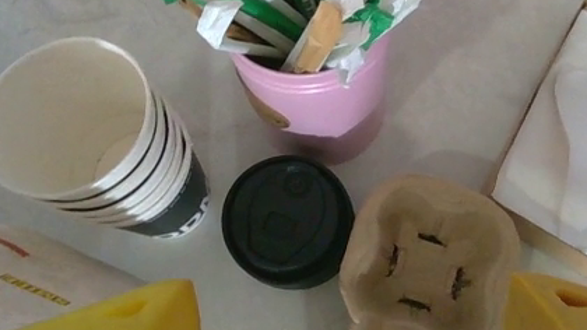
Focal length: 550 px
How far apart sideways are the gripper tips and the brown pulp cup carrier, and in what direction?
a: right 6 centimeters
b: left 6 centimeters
a
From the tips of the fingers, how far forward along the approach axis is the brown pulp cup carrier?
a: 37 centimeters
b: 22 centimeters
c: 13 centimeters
b
